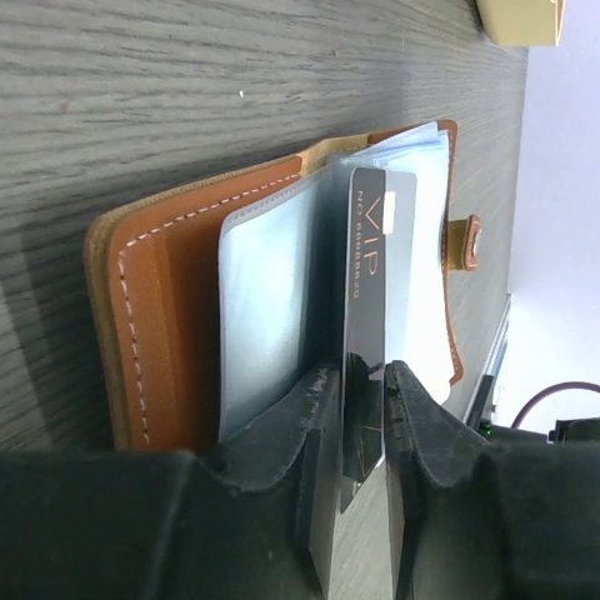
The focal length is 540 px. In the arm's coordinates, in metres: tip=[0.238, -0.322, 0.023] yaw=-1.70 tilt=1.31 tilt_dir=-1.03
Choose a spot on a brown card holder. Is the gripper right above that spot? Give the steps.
Brown card holder: pixel (153, 238)
Where the gripper would land: (319, 363)
Gap right in the picture: about -0.073 m
Gap up in the picture: about 0.043 m
Picture right, in the arm's axes = (cos(yaw), sin(yaw)) = (cos(-1.70), sin(-1.70)) = (-0.129, -0.992)
Picture up, in the arm's axes = (-sin(yaw), cos(yaw)) = (0.992, -0.129)
Move = gap right * picture right + gap up * picture up = -0.073 * (-0.129, -0.992) + 0.043 * (0.992, -0.129) = (0.052, 0.067) m
Goal = tip + move = (0.238, -0.322) + (0.052, 0.067) = (0.290, -0.255) m
Distance to move = sqrt(0.052^2 + 0.067^2) = 0.085 m
Lined up (within 0.02 m)? 0.085 >= 0.02, so no
